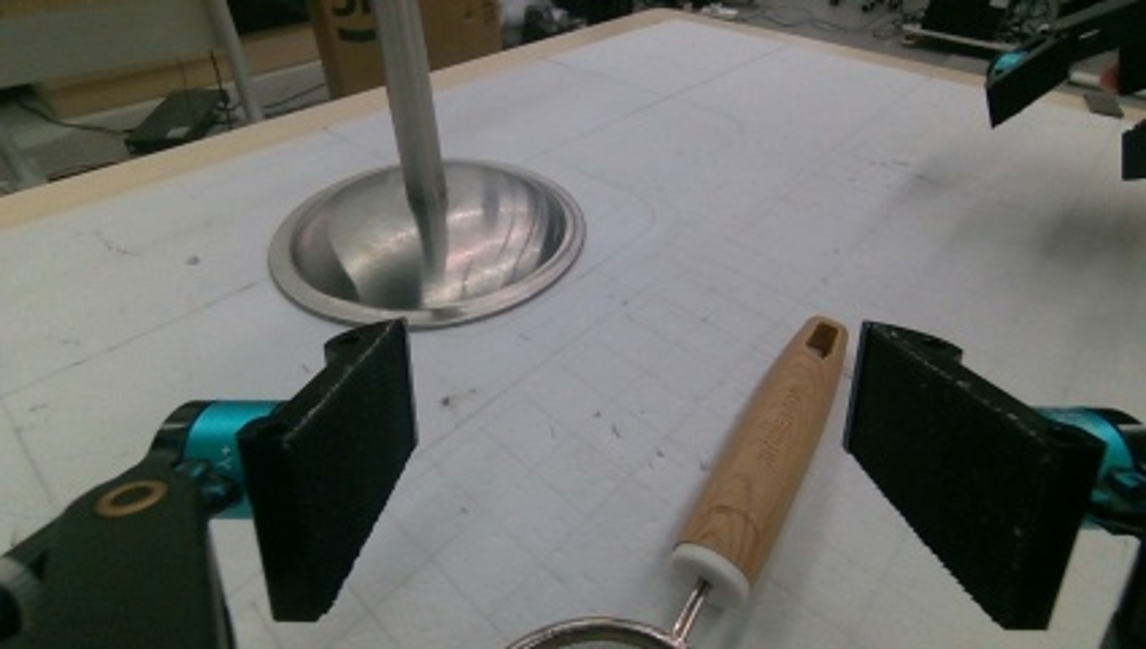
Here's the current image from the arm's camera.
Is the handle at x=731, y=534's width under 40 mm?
yes
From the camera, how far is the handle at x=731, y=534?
Its depth is about 14.4 cm.
